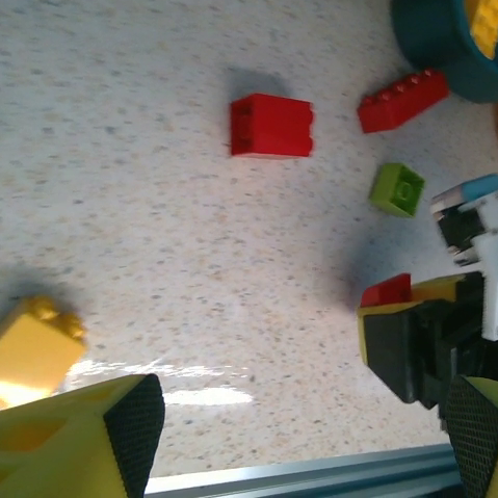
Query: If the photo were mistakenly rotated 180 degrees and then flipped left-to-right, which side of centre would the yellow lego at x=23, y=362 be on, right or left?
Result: Left.
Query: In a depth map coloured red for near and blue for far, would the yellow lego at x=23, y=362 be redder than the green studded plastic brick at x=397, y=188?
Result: Yes.
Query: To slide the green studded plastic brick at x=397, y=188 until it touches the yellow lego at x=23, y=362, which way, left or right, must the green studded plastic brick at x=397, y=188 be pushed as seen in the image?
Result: Left.
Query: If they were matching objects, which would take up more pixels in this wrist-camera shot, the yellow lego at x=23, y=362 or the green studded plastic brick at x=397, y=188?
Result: The yellow lego.
